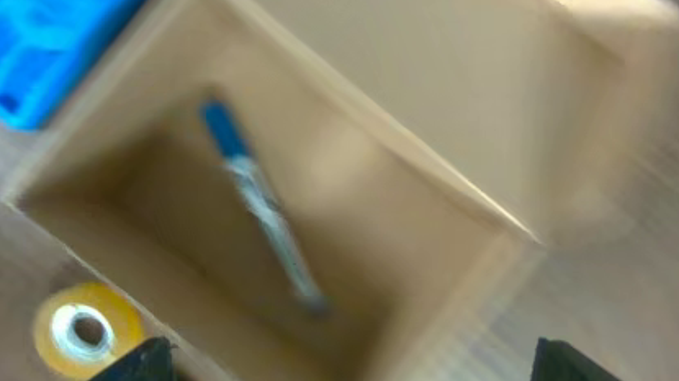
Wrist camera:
Q1. Which is closer: pixel (663, 30), pixel (198, 368)? Answer in JSON.
A1. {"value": "pixel (663, 30)"}

Q2. Which is closer: pixel (462, 326), pixel (43, 219)? Answer in JSON.
A2. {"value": "pixel (43, 219)"}

Q3. What's the z-distance of pixel (458, 265) from the camera in cm? Answer in JSON.
A3. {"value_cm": 33.8}

Q4. What is the distance between the camera and pixel (205, 129) in cm? Answer in JSON.
A4. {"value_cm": 33.4}

Q5. Tell me how far into the scene pixel (280, 267) sits, measured from the camera. I need it in cm. Answer in JSON.
A5. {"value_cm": 33.7}

Q6. In three-dimensional space, how far apart are pixel (43, 219) and pixel (458, 265) in cm? Answer in JSON.
A6. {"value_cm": 23.2}

